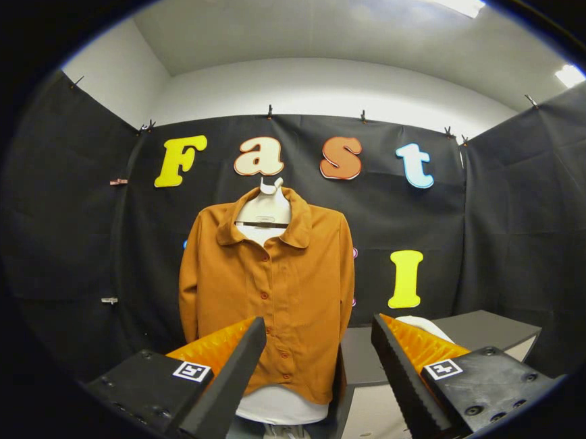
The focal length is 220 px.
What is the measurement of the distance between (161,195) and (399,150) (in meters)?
1.201

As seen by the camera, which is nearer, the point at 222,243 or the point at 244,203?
the point at 222,243

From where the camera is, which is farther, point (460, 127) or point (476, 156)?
point (460, 127)

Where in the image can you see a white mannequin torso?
(265, 212)

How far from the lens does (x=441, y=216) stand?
917 mm

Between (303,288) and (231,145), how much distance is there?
86.7 cm

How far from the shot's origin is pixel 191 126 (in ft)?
3.414

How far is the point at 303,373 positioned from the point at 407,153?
1.128m

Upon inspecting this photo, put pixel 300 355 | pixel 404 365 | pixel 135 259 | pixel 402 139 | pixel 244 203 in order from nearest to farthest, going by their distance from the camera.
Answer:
pixel 404 365
pixel 300 355
pixel 244 203
pixel 135 259
pixel 402 139

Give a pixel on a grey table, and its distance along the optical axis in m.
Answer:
(483, 332), 0.326 m

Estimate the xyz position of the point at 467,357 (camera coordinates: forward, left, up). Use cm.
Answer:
(5.3, -7.2, -6.8)

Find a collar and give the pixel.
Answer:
[296, 234]

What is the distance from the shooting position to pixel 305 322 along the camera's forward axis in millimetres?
435

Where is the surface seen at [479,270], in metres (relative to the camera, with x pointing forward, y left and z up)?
(0.763, -0.898, -0.279)

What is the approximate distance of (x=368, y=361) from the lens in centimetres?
34.8

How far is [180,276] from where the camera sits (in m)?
0.492

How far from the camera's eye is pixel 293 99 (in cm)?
108.4

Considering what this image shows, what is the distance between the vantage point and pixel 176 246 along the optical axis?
89.9 centimetres

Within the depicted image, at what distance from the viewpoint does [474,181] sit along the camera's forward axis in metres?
0.881

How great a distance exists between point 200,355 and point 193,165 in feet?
3.506
